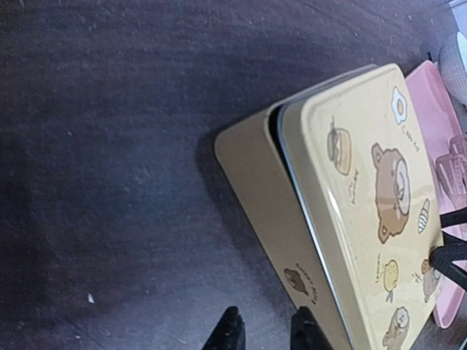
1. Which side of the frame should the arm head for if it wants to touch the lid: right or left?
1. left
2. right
2
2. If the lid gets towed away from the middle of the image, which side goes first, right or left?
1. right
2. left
1
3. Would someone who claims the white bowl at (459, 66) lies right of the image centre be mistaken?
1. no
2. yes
1
